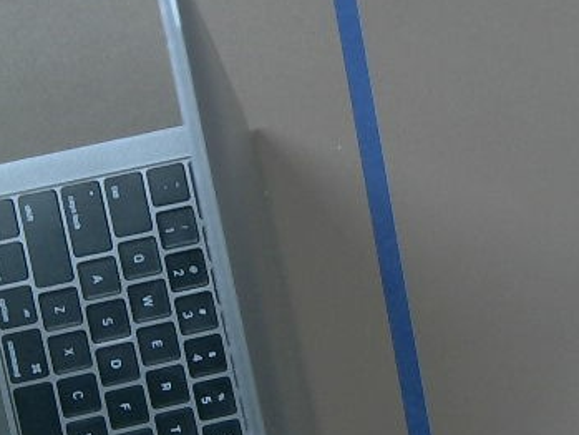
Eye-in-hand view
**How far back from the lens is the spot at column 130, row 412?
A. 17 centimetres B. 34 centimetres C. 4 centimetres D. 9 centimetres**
B.

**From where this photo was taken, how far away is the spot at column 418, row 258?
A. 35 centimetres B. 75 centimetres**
A.

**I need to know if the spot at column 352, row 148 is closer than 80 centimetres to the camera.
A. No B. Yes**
B.

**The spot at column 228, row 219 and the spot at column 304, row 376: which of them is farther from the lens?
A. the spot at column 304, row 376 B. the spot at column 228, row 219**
A.

